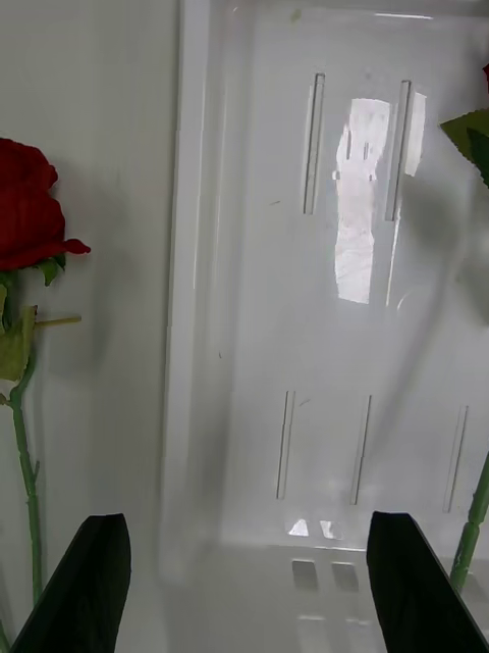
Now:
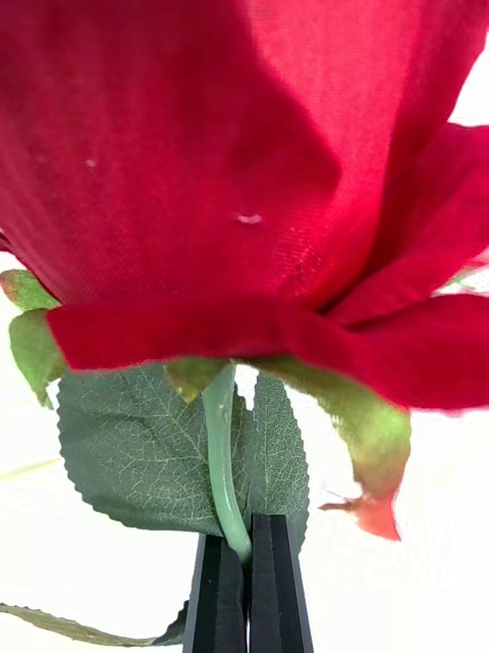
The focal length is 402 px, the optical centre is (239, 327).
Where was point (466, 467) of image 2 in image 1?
out of view
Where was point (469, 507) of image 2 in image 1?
out of view
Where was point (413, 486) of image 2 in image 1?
out of view
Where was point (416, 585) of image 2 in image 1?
out of view
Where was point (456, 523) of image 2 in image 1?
out of view
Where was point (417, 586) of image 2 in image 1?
out of view
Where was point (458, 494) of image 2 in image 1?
out of view
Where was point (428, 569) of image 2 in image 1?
out of view
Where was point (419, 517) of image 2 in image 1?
out of view
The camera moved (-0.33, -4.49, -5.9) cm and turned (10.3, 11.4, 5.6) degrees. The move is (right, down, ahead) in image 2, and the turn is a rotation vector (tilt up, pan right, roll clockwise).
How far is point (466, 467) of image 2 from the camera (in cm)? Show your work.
Match in image 1: out of view, so can't triangulate
Depth: about 31.7 cm
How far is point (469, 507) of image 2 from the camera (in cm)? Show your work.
Match in image 1: out of view, so can't triangulate
Depth: about 31.5 cm
